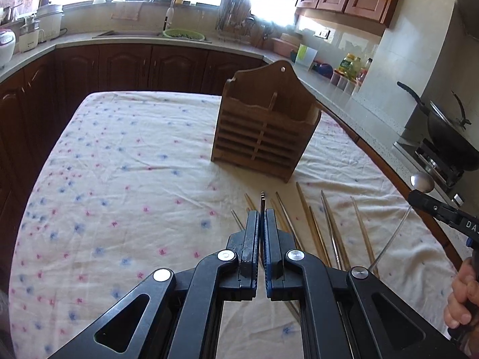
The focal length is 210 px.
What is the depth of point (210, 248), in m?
0.22
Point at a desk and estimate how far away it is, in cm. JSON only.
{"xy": [100, 150], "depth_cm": 27.3}
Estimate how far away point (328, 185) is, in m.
0.39
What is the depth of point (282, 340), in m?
0.15
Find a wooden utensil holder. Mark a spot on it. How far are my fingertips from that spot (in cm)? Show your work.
Where the fingertips would meet: at (258, 216), depth ≈ 13.1 cm
Wooden utensil holder: at (265, 133), depth ≈ 31.2 cm
Ahead = object depth - fingertip depth = 31.2 - 13.1 = 18.1 cm
Right of the fingertips ≈ 1.1 cm
Down from the fingertips ≈ -7.9 cm
Straight-line distance = √(ahead² + right² + down²) = √(18.1² + 1.1² + (-7.9)²) = 19.8 cm
